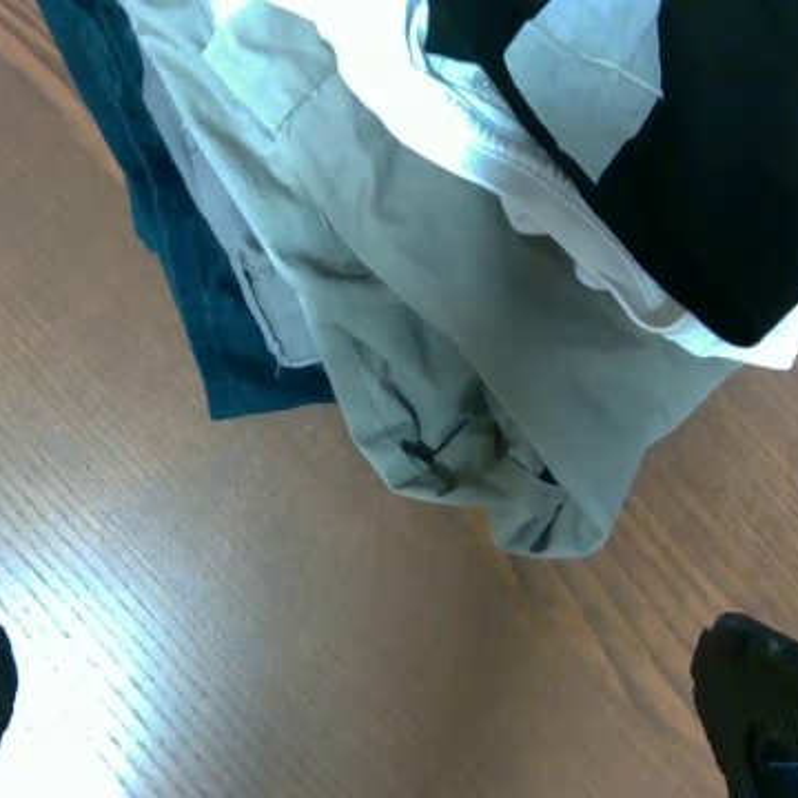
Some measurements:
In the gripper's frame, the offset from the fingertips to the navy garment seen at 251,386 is 4 centimetres to the left, 6 centimetres down and 21 centimetres forward.
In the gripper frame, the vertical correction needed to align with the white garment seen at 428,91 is 6 centimetres up.
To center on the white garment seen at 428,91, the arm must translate right.
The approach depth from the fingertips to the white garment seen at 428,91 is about 18 centimetres.
